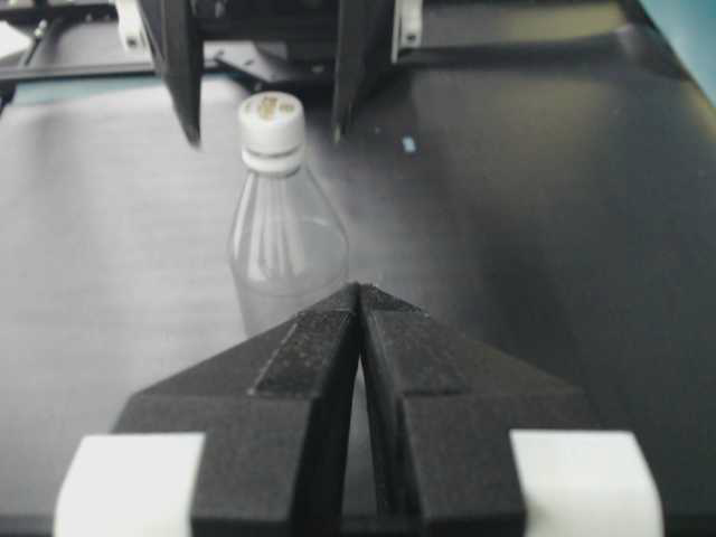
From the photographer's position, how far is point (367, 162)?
2.137 feet

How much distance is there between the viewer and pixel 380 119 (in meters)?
0.703

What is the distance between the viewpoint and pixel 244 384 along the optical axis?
0.303 feet

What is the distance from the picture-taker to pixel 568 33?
82.0cm

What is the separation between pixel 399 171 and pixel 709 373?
299mm

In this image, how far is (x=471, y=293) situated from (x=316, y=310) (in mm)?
404

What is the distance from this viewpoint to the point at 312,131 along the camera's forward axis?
2.275 feet

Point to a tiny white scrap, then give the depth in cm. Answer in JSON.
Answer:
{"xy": [410, 143], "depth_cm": 67.0}

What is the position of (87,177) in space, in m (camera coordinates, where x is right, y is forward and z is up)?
(-0.239, 0.653, 0.092)

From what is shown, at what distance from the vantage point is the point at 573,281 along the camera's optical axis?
1.734 feet

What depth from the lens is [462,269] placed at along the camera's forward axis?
0.543 m

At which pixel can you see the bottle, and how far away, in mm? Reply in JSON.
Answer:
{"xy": [285, 246], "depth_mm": 375}

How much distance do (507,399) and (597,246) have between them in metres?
0.500

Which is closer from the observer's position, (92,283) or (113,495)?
(113,495)

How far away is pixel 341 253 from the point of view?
1.290 ft

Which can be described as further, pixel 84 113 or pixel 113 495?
pixel 84 113

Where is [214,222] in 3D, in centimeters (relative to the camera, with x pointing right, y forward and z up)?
(-11.4, 59.7, 4.7)

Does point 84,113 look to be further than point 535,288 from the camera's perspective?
Yes

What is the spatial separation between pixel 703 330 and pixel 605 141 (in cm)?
23.3
